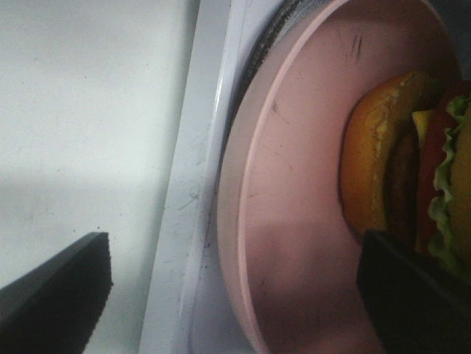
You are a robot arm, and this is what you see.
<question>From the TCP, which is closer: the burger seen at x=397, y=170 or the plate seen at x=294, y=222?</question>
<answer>plate</answer>
